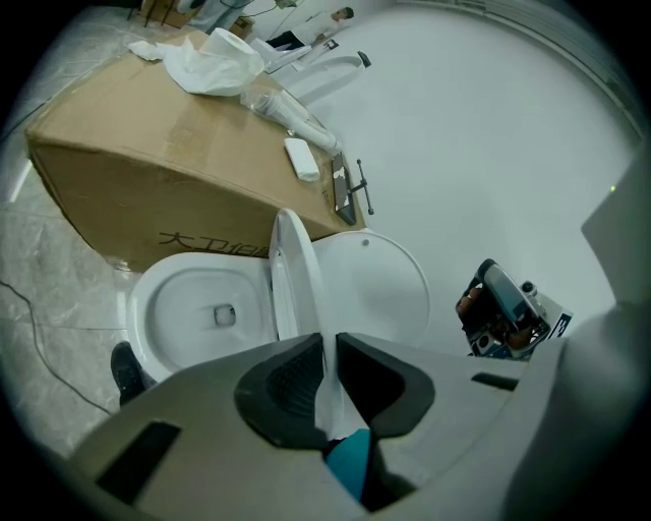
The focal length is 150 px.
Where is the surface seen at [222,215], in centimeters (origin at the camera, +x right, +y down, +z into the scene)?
(-18.0, -7.7, 23.0)

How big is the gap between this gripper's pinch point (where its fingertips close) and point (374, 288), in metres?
0.24

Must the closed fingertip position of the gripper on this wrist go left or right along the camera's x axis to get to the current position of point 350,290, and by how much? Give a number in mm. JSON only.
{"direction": "right", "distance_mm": 48}

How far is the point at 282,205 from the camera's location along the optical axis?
0.832ft

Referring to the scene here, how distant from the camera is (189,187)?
0.15 m

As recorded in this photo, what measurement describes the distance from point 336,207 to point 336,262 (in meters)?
0.17

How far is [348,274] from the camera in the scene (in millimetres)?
362

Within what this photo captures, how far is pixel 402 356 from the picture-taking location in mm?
69

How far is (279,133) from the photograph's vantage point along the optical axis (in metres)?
0.32

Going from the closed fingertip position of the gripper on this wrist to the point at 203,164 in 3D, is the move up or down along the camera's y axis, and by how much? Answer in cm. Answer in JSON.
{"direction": "up", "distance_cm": 17.7}

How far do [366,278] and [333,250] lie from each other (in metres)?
0.11

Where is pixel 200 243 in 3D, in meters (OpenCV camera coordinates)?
(-0.303, -0.039, 0.310)

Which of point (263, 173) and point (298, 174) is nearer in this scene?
point (263, 173)

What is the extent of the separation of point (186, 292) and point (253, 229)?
0.30 m

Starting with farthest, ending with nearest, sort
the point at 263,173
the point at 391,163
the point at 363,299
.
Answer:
the point at 391,163 → the point at 363,299 → the point at 263,173

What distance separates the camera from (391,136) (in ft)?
1.84

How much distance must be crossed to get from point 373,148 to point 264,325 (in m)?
0.87

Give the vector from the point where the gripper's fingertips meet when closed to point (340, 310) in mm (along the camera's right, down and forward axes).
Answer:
(25, 70, 252)

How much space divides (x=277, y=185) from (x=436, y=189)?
540 mm

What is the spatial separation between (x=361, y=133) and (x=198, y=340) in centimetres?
111.8

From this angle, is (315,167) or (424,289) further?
(315,167)

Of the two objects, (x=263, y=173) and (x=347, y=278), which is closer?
(x=263, y=173)

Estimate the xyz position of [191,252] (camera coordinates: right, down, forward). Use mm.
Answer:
(-338, -18, 313)

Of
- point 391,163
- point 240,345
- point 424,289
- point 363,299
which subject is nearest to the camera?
point 424,289

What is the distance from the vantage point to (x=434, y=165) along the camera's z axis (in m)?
0.46

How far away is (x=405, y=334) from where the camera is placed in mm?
281

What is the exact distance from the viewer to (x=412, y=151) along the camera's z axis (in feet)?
1.67
